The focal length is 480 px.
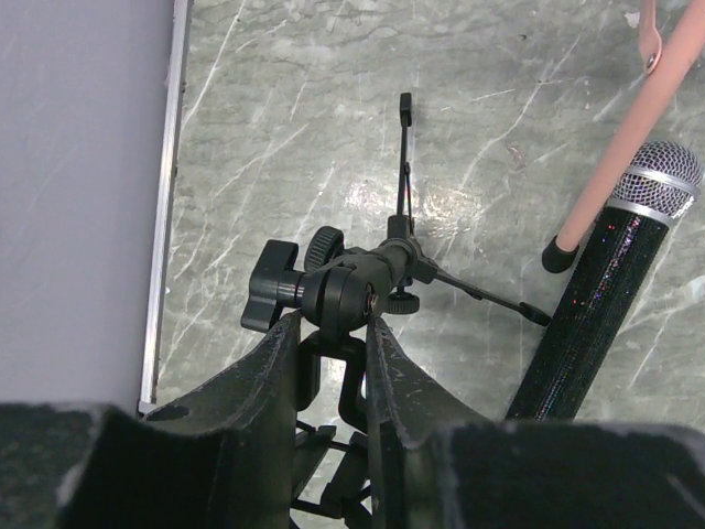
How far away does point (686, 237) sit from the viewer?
1.022ft

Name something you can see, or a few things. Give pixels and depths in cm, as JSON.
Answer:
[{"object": "small black tripod", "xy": [343, 287], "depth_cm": 13.8}]

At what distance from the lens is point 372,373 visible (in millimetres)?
101

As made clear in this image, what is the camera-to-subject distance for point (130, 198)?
0.397m

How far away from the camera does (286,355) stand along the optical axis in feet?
0.347

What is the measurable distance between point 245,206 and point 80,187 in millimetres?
118

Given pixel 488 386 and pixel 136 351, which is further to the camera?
pixel 136 351

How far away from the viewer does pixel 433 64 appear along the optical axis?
0.342 metres

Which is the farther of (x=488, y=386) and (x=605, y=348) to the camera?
(x=488, y=386)

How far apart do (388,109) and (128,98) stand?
207mm

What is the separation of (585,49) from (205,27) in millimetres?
285

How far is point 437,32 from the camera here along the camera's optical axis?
34.0 cm

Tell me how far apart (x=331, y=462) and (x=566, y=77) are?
331mm

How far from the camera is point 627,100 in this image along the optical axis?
31.5 cm

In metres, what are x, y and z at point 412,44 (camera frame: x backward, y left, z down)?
(-0.344, -0.044, -0.159)

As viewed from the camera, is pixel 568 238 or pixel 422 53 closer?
pixel 568 238

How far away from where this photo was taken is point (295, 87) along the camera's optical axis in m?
0.366

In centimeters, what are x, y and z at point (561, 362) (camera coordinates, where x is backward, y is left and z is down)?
(-30.2, -13.4, 6.3)
